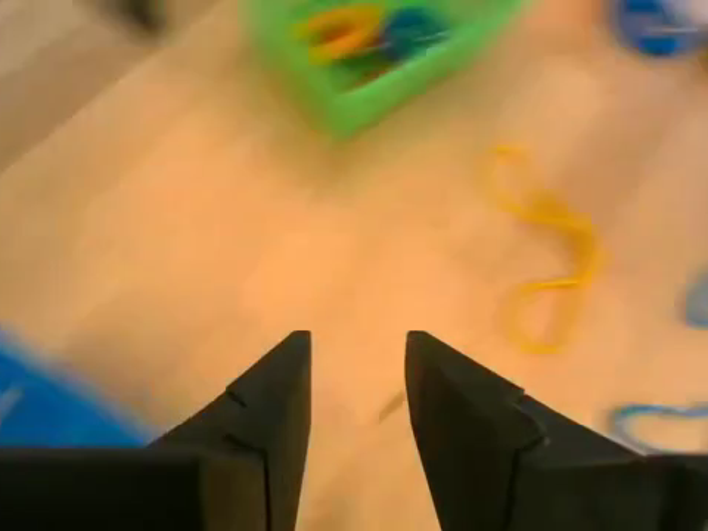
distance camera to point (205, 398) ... 0.222m
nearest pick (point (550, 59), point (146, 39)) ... point (146, 39)
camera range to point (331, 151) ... 0.279m
